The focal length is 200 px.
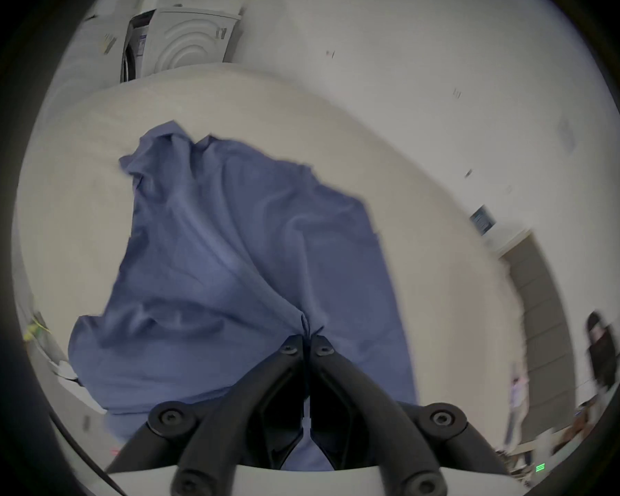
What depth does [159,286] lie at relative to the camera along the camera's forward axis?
0.14 meters

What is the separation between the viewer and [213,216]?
0.19 m

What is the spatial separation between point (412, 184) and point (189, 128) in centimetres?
63.3

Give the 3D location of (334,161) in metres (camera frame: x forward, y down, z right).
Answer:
(0.387, -0.183, 0.052)

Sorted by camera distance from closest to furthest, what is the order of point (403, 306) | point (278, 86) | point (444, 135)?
1. point (403, 306)
2. point (278, 86)
3. point (444, 135)

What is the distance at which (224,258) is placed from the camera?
0.17 m

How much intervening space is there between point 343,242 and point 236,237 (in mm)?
135

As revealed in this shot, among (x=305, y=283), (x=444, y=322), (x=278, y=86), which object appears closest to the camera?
(x=305, y=283)

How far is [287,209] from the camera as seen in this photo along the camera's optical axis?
0.24 meters

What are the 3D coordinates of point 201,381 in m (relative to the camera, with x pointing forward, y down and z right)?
(0.115, 0.105, -0.086)

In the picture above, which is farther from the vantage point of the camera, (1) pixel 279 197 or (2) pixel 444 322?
(2) pixel 444 322

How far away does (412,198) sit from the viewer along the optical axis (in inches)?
19.25

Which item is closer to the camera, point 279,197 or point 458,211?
point 279,197

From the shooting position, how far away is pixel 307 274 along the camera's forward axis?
0.20 metres

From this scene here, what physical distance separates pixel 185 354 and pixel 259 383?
10.8 centimetres

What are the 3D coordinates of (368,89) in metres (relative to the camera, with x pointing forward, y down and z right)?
(0.761, -0.821, 0.304)

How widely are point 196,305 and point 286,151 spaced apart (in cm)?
30.1

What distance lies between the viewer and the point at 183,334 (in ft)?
0.42

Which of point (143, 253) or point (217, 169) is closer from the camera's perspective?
point (143, 253)

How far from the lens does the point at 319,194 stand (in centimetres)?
28.2

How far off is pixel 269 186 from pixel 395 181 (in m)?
0.40

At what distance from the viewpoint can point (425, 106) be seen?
702mm

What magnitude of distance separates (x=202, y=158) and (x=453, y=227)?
757 millimetres
